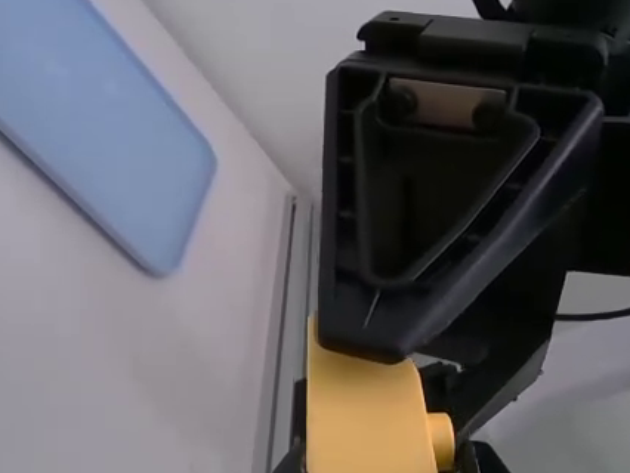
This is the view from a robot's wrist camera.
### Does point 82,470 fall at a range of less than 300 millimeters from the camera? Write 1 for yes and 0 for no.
0

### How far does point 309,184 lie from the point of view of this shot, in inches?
38.4 inches

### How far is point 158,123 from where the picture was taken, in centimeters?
68.2 centimeters

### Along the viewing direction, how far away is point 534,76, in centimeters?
14.4 centimeters

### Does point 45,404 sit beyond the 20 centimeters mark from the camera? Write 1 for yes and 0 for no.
1

